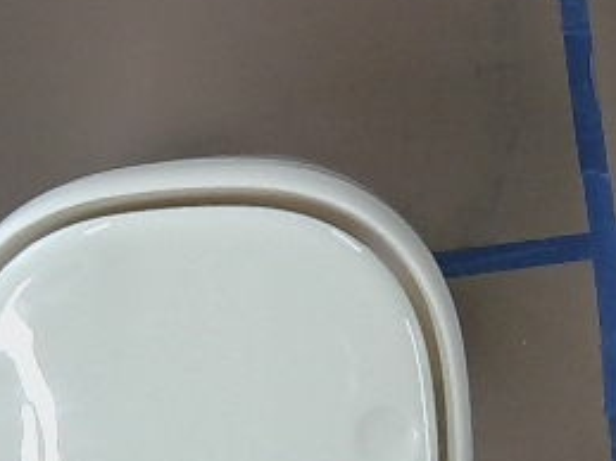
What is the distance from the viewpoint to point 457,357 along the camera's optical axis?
0.268 metres

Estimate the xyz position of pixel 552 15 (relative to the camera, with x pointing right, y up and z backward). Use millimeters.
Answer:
(87, 76, -386)

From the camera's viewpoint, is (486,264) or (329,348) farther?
(486,264)

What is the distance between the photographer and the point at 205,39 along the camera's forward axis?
1.276 feet

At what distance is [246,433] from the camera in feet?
0.880

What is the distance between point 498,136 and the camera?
1.286ft

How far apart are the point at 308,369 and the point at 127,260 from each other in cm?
5.1

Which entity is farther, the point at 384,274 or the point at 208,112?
the point at 208,112

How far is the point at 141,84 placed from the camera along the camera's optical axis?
39.1 centimetres

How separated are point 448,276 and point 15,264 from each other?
0.181 meters

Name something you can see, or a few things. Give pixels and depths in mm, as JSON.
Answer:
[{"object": "lid", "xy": [203, 428], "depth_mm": 268}]

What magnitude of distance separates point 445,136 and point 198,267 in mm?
156

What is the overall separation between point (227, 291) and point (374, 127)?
145 millimetres

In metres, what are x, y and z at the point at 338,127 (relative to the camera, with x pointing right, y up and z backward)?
(0.011, 0.037, -0.392)

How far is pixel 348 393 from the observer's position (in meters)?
0.266

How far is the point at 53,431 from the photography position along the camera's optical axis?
10.60 inches

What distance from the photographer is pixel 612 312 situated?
0.399m
